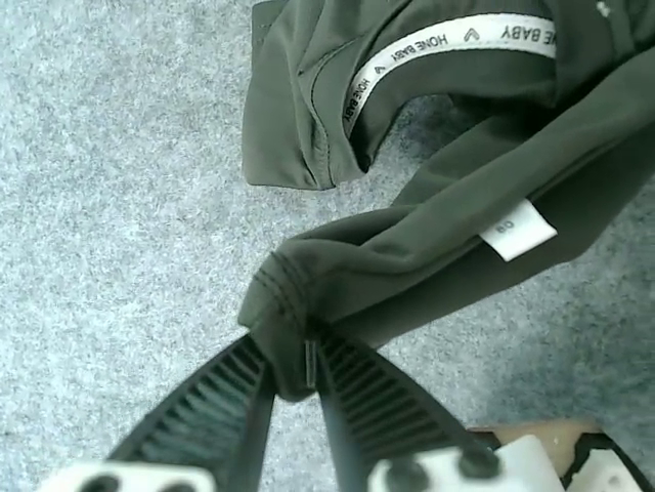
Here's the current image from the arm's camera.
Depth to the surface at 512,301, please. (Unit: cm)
22.1 cm

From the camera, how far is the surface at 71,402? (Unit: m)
0.277 m

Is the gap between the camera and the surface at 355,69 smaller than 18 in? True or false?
true

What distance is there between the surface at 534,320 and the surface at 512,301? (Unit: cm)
1.3 cm

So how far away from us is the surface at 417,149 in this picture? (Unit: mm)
220 mm

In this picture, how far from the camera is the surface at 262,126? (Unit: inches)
8.6 in

